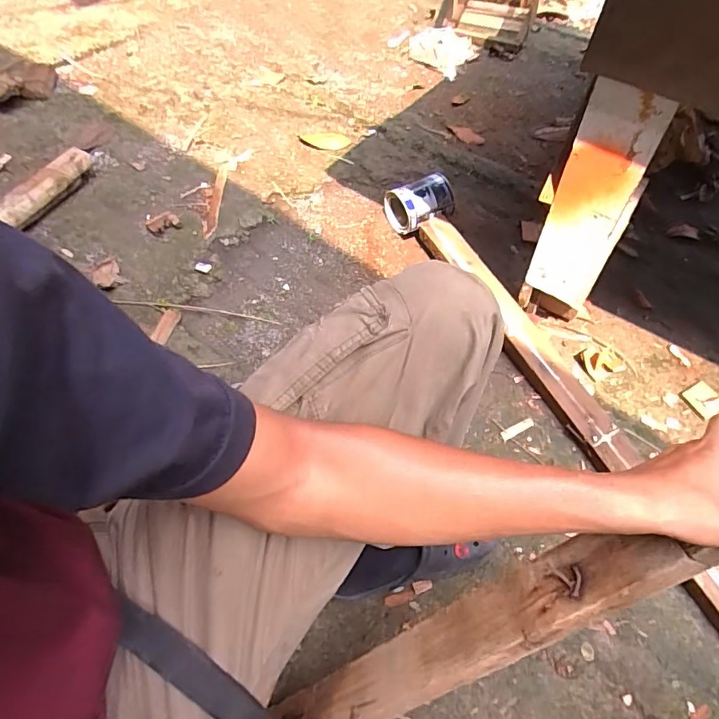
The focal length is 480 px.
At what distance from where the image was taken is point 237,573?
1.267 ft

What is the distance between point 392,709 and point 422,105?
142.0 cm

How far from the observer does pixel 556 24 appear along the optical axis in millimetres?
1660

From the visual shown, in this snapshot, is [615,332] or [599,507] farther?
[615,332]

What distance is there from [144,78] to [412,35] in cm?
88.4

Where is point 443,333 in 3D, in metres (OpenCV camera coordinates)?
(0.067, -0.021, 0.369)

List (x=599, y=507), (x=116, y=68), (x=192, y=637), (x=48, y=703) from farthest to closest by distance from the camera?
(x=116, y=68) → (x=192, y=637) → (x=599, y=507) → (x=48, y=703)

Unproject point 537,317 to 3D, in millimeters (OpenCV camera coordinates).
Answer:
(372, -91, 960)

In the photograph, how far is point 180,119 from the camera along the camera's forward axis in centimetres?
130.9

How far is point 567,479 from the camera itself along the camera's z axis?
341 millimetres

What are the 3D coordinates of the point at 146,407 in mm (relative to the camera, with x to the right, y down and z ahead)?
(-104, 22, 258)

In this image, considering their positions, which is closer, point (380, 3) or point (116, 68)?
point (116, 68)

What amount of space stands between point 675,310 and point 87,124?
4.993 feet

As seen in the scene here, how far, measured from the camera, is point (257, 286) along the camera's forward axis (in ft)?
3.385

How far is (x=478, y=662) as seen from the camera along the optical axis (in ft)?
1.514

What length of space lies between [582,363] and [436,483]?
0.680 m

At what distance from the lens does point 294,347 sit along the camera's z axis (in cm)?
40.0

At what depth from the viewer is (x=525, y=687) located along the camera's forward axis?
659mm

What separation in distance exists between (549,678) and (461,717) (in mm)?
127

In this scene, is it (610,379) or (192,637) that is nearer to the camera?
(192,637)

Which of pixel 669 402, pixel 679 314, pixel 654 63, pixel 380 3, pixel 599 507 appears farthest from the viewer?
pixel 380 3

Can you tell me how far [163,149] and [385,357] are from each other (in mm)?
1152

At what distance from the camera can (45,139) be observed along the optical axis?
1.277m
